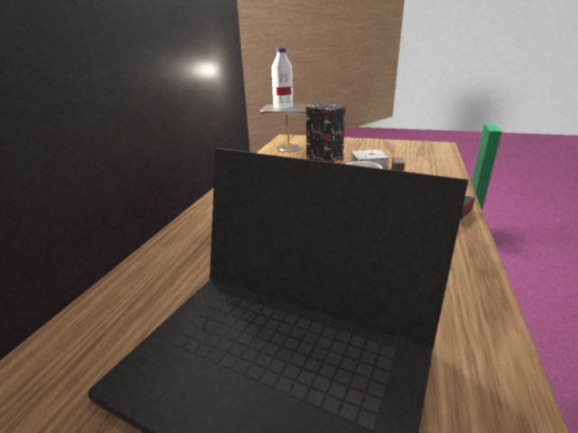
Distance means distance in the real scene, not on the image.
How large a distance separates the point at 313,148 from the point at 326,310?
0.645 meters

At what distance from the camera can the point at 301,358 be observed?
16.88 inches

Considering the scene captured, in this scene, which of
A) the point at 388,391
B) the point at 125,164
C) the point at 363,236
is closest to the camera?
the point at 388,391

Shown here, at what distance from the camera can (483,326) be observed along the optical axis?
48.3 cm

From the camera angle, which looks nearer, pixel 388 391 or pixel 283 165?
pixel 388 391

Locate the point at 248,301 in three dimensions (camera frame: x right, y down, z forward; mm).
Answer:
(-60, 127, 523)

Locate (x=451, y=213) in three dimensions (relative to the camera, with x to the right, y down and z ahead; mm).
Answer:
(185, -4, 401)

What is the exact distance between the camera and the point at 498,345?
45.3cm

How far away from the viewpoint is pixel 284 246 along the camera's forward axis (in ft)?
1.657

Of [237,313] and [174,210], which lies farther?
[174,210]

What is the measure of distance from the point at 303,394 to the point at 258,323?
4.85 inches

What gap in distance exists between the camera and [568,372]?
1450mm

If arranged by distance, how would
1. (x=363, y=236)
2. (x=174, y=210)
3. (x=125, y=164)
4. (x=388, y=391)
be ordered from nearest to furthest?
(x=388, y=391) → (x=363, y=236) → (x=125, y=164) → (x=174, y=210)

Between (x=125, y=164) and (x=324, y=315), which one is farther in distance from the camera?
(x=125, y=164)

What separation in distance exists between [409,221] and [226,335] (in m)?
0.278

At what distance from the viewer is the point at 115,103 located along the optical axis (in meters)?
0.774

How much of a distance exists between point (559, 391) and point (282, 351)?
4.945 ft

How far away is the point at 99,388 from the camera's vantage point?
1.320ft

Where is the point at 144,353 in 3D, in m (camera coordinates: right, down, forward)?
(-0.183, 0.173, 0.445)

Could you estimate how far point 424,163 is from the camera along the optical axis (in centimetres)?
106.6

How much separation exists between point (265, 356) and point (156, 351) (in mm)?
140

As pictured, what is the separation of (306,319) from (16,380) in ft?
1.200

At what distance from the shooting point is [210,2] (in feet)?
3.597
